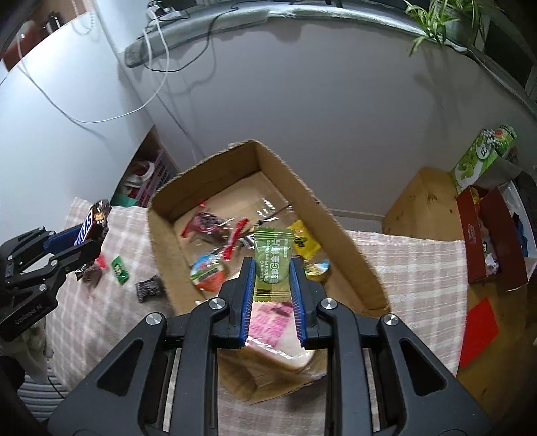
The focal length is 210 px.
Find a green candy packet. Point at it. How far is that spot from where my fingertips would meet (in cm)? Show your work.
Where the fingertips would meet: pixel (271, 268), depth ≈ 12.9 cm
Green candy packet: pixel (273, 262), depth ≈ 11.6 cm
Forward = object depth - fingertip depth = 11.6 - 12.9 = -1.3 cm
Right of the fingertips ≈ 0.1 cm
Down from the fingertips ≈ -0.8 cm
Straight-line distance = sqrt(forward^2 + right^2 + down^2) = sqrt((-1.3)^2 + 0.1^2 + (-0.8)^2) = 1.5 cm
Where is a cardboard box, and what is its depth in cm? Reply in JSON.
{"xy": [339, 231], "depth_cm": 18.7}
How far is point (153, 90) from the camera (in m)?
0.477
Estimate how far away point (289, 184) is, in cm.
23.7
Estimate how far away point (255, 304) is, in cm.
17.3
